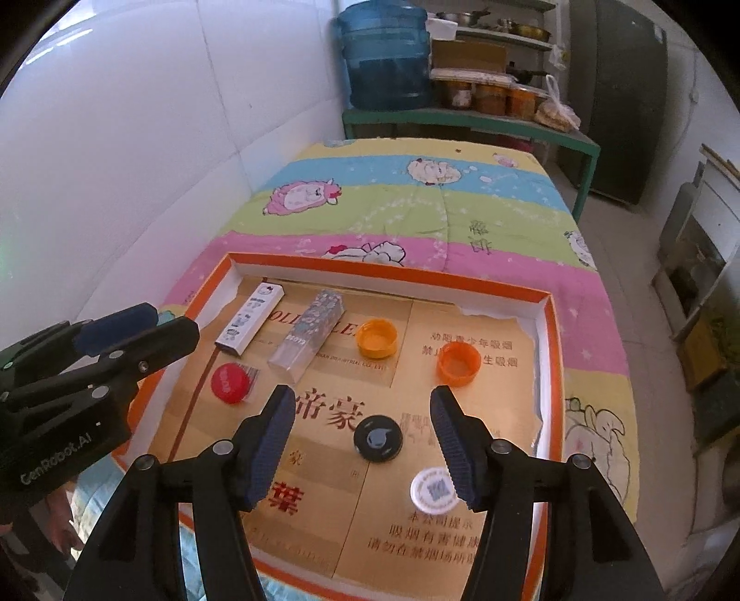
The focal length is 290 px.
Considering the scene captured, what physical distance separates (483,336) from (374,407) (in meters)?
0.099

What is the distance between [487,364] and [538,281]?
0.383 ft

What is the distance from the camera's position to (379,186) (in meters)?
0.377

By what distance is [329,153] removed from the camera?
1.640 ft

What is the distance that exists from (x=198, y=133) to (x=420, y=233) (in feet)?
1.087

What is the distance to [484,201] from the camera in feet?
1.095

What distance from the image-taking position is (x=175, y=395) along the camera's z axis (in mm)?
200

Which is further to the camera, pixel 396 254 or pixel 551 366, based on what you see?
pixel 396 254

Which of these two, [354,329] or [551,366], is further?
[354,329]

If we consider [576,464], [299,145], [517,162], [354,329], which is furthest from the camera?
[299,145]

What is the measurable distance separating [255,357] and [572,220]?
421 mm

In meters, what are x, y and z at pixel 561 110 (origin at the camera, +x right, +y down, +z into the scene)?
(0.581, -0.610, 0.524)

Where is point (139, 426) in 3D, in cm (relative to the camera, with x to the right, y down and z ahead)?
(-18.6, 9.1, 16.8)

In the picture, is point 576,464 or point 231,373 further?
point 231,373

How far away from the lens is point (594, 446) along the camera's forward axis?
141mm

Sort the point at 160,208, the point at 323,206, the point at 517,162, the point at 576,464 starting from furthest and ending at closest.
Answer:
the point at 517,162
the point at 323,206
the point at 160,208
the point at 576,464

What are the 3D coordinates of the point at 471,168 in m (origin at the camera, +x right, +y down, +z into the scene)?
(0.175, -0.241, 0.399)

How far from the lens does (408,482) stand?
0.151 m

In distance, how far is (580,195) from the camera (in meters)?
0.679

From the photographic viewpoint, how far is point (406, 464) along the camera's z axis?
0.516 ft

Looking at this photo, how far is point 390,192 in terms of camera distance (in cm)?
36.2

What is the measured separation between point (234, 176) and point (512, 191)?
1.394 feet

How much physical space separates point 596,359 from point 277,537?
27.7 cm
